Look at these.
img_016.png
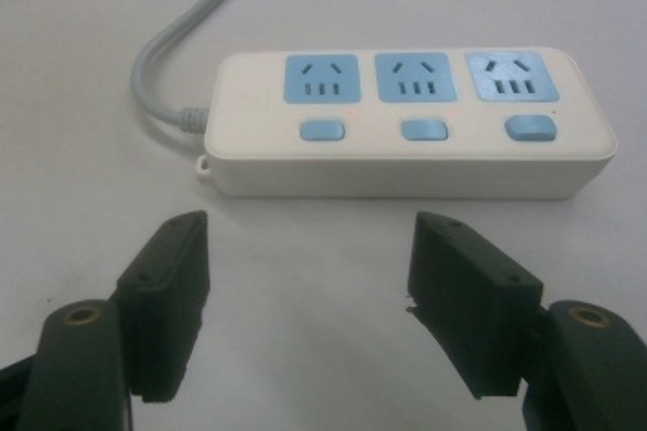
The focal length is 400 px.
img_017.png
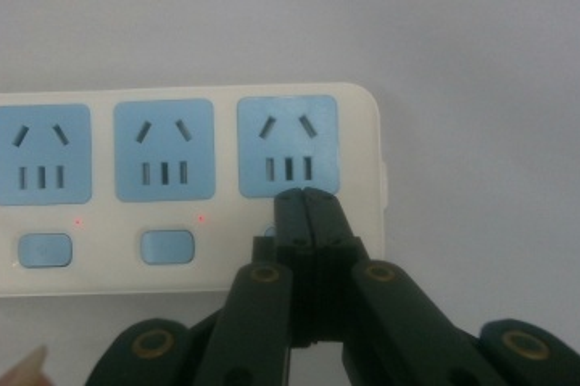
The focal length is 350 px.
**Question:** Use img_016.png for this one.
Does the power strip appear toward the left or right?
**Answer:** Right.

